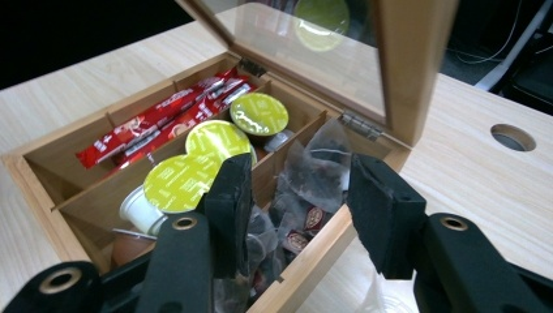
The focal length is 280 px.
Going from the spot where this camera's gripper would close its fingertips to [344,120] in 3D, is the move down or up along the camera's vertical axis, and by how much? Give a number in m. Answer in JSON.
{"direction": "up", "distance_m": 0.038}

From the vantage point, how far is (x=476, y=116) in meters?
0.380

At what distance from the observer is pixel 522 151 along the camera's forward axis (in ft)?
1.118

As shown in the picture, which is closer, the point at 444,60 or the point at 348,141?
the point at 348,141

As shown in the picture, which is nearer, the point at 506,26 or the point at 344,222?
the point at 344,222

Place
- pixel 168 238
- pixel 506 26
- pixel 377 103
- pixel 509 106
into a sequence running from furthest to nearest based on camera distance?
1. pixel 506 26
2. pixel 509 106
3. pixel 377 103
4. pixel 168 238

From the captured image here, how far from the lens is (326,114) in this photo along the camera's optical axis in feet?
0.845

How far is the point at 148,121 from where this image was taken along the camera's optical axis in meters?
0.239

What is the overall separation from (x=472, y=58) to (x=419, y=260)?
6.957ft

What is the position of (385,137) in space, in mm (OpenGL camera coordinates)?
(91, 16, -237)

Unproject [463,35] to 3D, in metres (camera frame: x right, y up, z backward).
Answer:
(1.016, 0.652, -1.523)

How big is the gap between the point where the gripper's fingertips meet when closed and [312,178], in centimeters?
10.4

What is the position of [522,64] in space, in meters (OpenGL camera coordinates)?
(0.763, 0.284, -0.873)

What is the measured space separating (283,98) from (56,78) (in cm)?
35.2

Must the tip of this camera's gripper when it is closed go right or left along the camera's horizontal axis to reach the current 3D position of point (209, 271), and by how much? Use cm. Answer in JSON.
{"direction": "left", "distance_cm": 2.1}

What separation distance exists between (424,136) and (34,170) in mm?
393

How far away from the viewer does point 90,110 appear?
1.194 ft

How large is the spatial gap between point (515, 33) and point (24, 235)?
2200mm

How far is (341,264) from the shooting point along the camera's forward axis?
24.1 cm

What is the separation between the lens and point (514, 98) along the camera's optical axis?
861mm

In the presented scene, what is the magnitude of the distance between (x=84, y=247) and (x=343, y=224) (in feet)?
0.536

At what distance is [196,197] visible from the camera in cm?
18.6

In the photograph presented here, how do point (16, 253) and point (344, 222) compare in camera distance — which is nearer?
point (344, 222)

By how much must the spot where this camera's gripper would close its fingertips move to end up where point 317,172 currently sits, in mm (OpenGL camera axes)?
(23, -6, -102)

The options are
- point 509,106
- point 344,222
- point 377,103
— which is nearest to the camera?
point 344,222

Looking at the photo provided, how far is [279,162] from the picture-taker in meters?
0.236

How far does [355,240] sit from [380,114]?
115 millimetres
